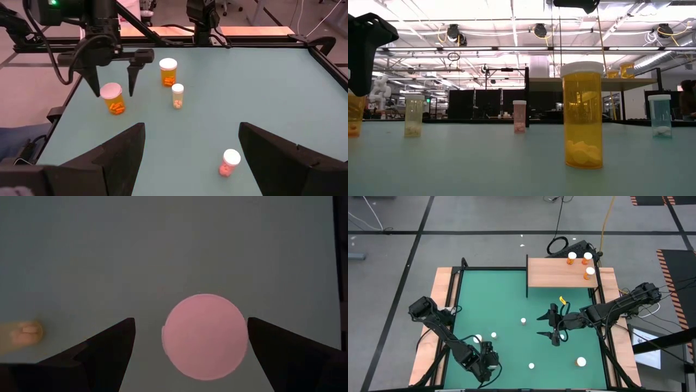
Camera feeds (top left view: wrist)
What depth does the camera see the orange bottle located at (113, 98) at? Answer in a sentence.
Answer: It's roughly 37.3 cm from the lens.
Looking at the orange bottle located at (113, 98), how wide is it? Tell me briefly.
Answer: Maybe 3.7 cm.
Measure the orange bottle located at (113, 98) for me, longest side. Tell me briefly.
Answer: About 7.3 cm.
